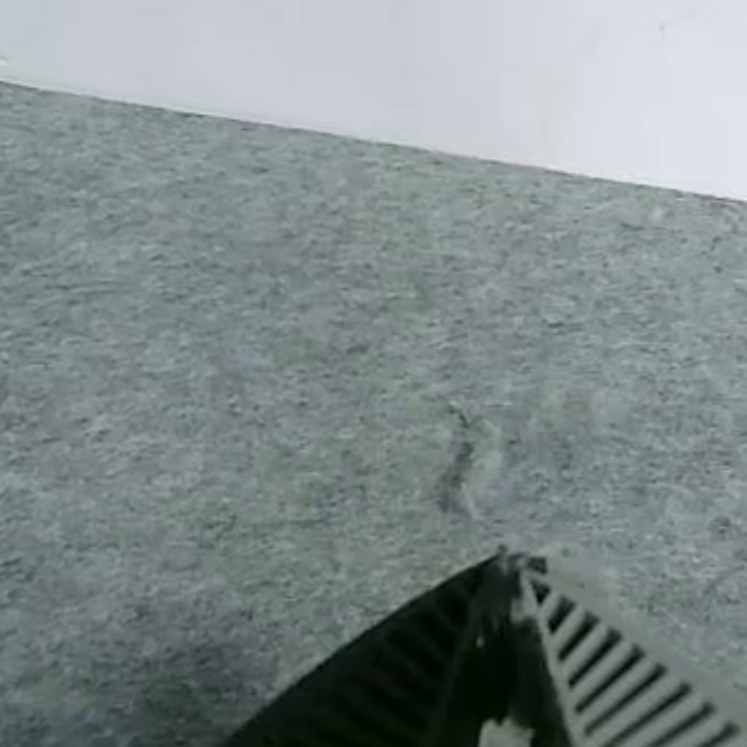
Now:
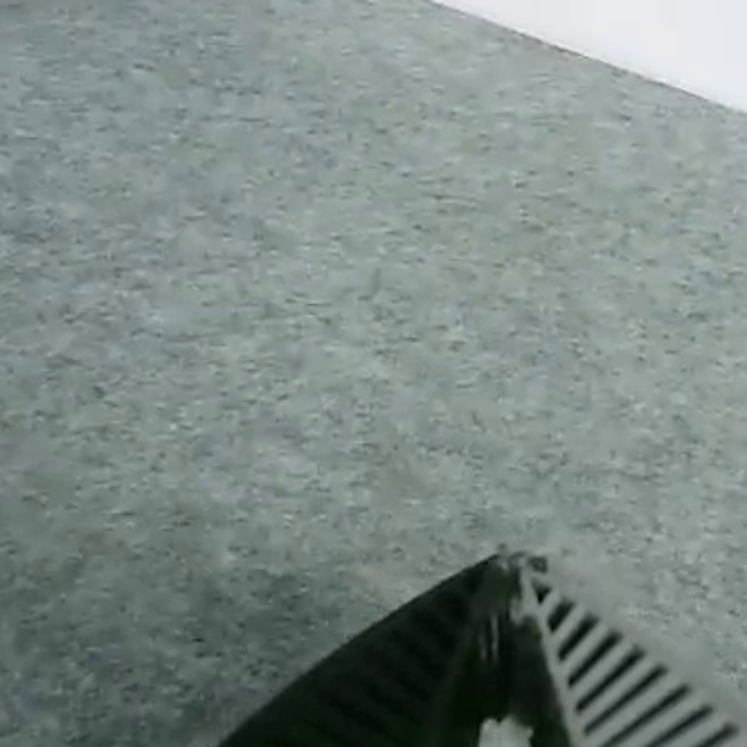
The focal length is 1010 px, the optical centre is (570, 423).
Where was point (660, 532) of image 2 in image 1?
[339, 571]
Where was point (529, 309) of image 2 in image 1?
[178, 380]
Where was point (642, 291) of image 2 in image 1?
[298, 336]
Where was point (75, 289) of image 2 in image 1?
out of view
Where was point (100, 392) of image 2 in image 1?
out of view
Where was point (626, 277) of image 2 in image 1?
[280, 326]
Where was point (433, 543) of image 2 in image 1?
[89, 650]
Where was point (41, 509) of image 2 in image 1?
out of view
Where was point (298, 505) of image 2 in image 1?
out of view
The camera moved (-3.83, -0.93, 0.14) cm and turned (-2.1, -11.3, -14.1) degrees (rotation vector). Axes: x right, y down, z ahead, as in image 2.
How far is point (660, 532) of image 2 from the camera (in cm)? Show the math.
Match in image 1: (339, 571)
Lens distortion: small
Corrected for the turn = (339, 571) rotated by (2.1, 11.3, 14.1) degrees = (517, 495)
Parallax in x = 517 − 660 = -143 px
Pixels from centre = 517 − 570 = -53 px
Depth = (focal length × move right − pixels from centre × move ahead) ÷ parallax = (1010 × (-3.83) − (-53) × 0.14) ÷ (-143) = (-3868.3 − (-7.42)) ÷ (-143) = -3860.88 ÷ (-143) = 27.0 cm
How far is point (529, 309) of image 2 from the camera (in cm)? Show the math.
Match in image 1: (178, 380)
Lens distortion: small
Corrected for the turn = (178, 380) rotated by (2.1, 11.3, 14.1) degrees = (416, 280)
Parallax in x = 416 − 529 = -113 px
Pixels from centre = 416 − 570 = -154 px
Depth = (focal length × move right − pixels from centre × move ahead) ÷ parallax = (1010 × (-3.83) − (-154) × 0.14) ÷ (-113) = (-3868.3 − (-21.56)) ÷ (-113) = -3846.74 ÷ (-113) = 34.0 cm
